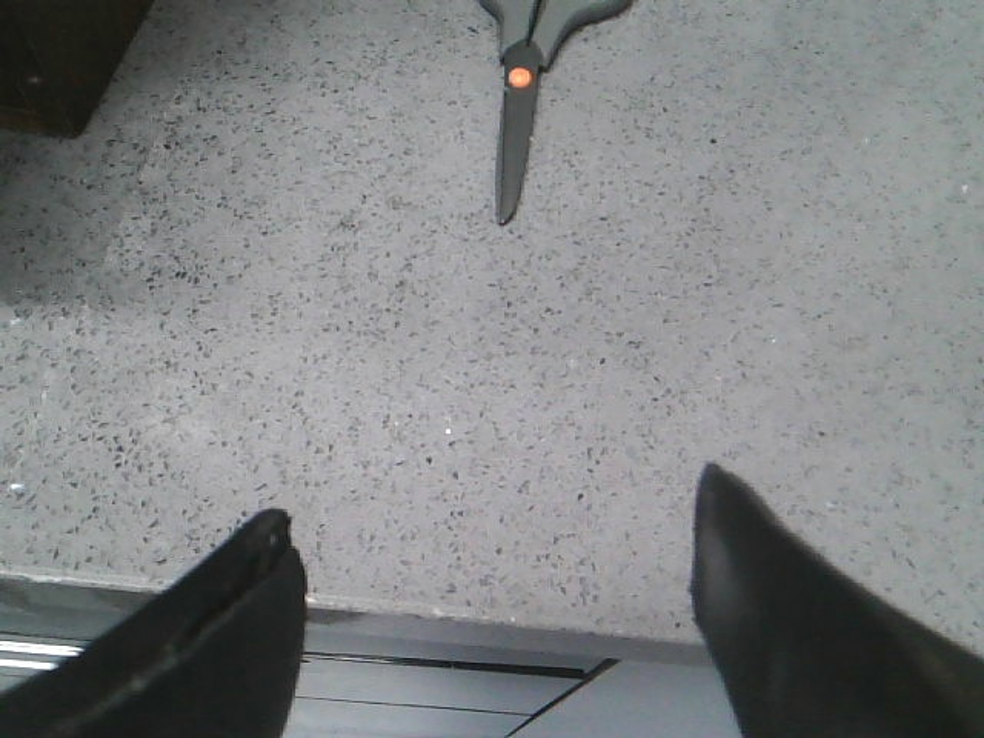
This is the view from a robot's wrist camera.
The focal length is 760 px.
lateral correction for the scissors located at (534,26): right
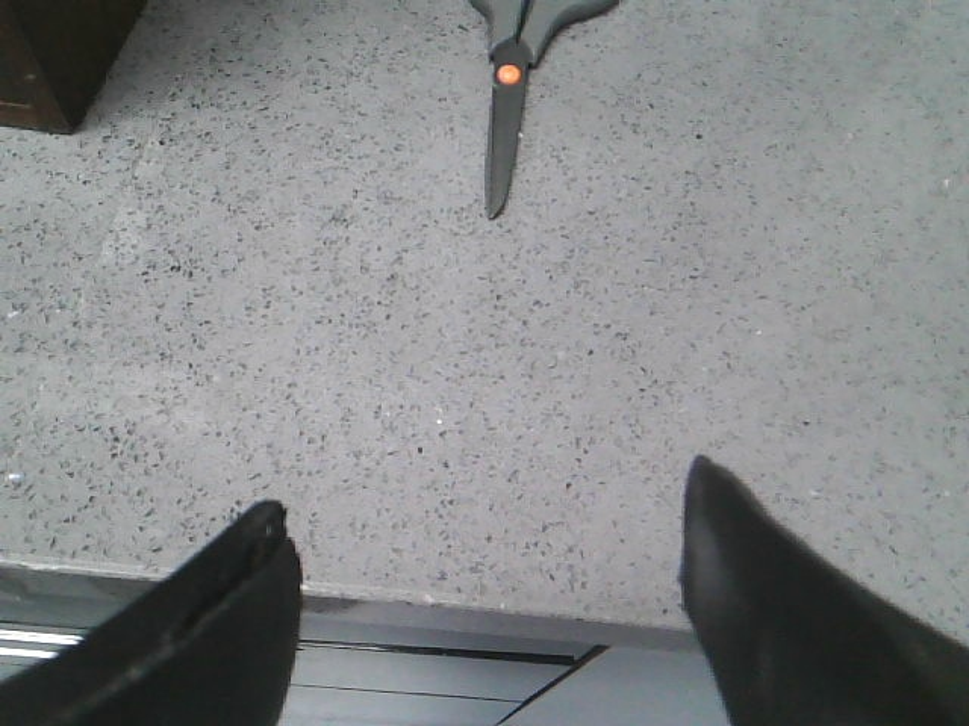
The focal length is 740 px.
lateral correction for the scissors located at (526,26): right
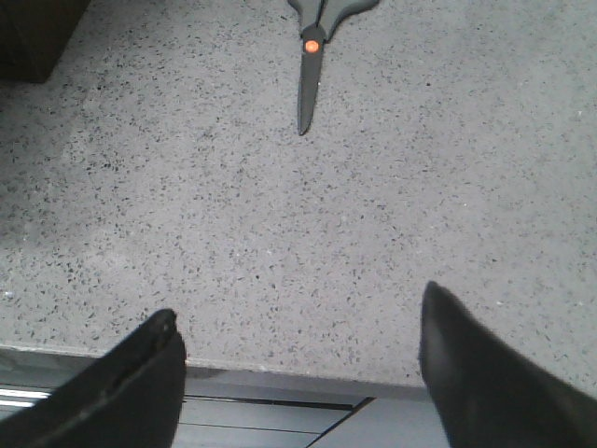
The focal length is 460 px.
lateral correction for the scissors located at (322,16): right
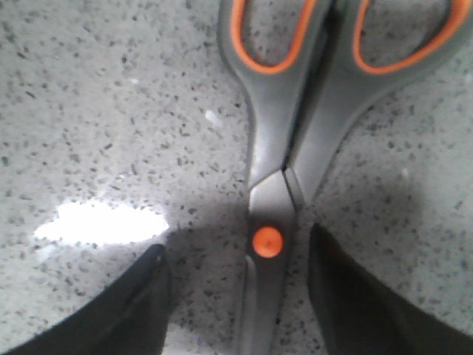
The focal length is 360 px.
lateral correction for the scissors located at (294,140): right
